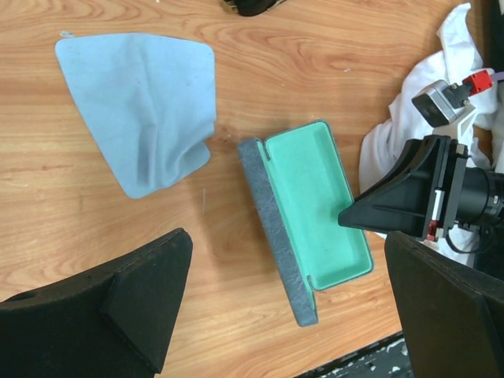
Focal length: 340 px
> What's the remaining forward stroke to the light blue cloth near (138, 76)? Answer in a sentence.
The approach-axis offset between the TCP and the light blue cloth is 18.2 cm.
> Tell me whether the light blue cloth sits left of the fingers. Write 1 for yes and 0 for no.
1
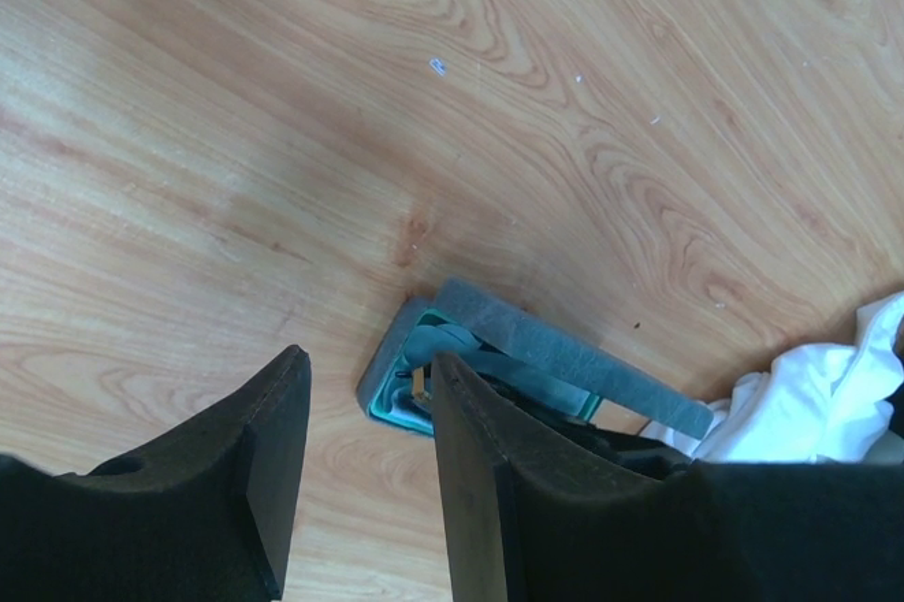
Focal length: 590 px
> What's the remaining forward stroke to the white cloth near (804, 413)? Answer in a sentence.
The approach-axis offset between the TCP and the white cloth is 12.9 cm.
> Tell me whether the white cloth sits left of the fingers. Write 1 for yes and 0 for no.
0
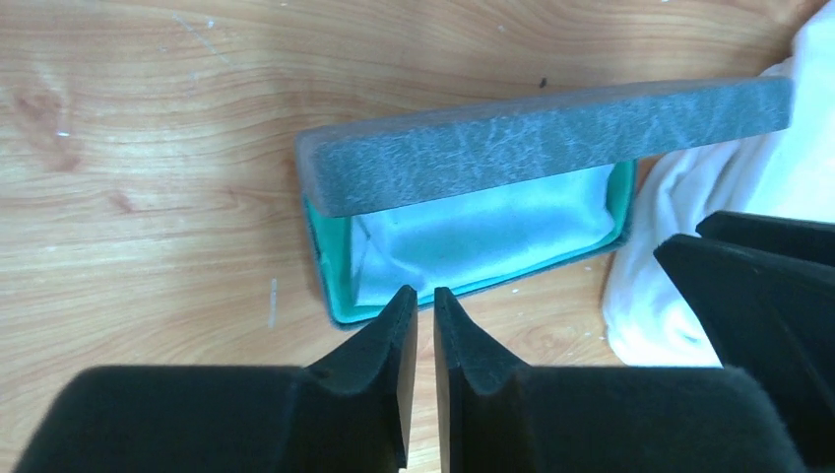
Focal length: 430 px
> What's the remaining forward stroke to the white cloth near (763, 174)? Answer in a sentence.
The approach-axis offset between the TCP and the white cloth near (763, 174) is 7.7 cm.
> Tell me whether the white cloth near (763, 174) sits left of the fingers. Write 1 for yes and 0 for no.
0
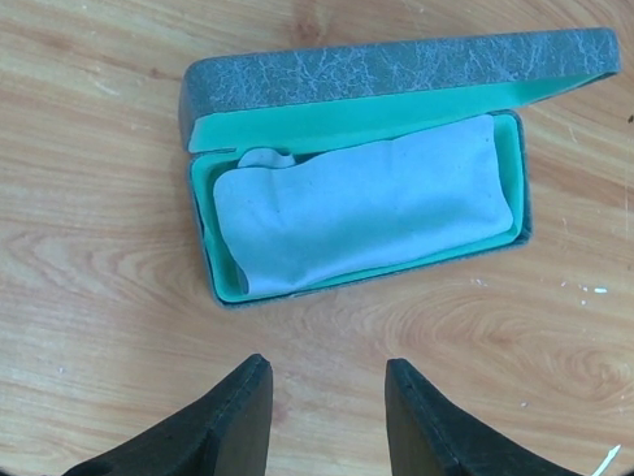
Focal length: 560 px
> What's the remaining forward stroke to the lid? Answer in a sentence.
The approach-axis offset between the TCP and the lid is 7.2 cm.
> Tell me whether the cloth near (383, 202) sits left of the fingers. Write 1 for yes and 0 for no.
0
